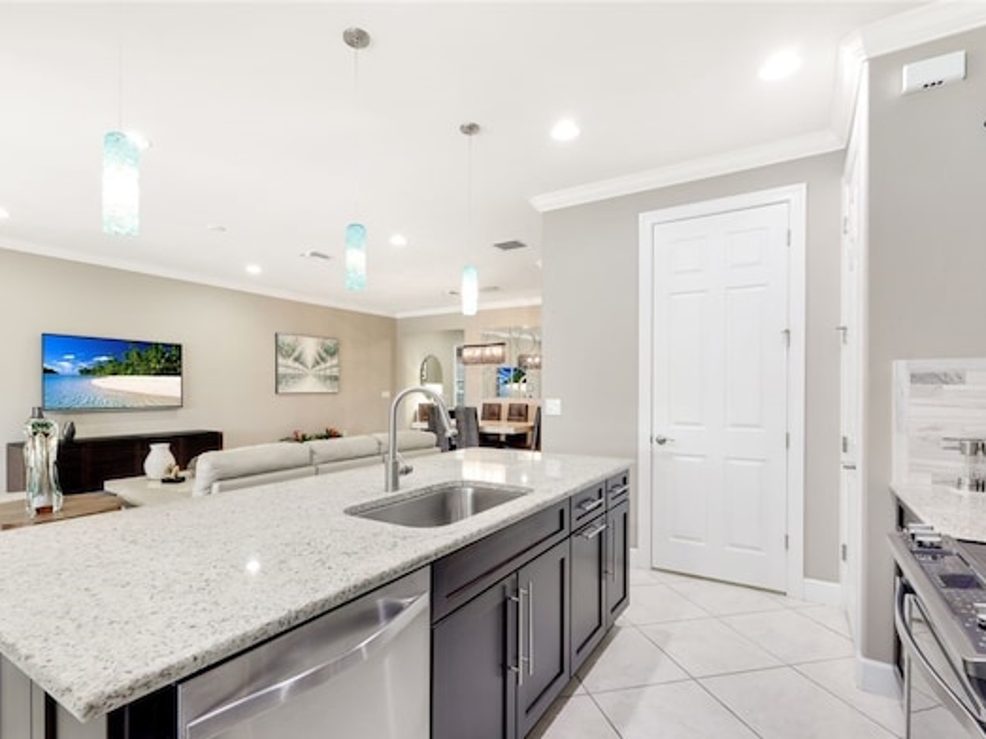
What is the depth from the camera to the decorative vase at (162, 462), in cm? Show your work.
Edges: (160, 442), (160, 481)
Actual size across the view ≈ 31.9 cm
Apparent size = 481 - 442 = 39 px
Focal length ≈ 500 px
Distance from the camera = focal length · actual size / apparent size = 500 · 31.9 / 39 = 409.0 cm
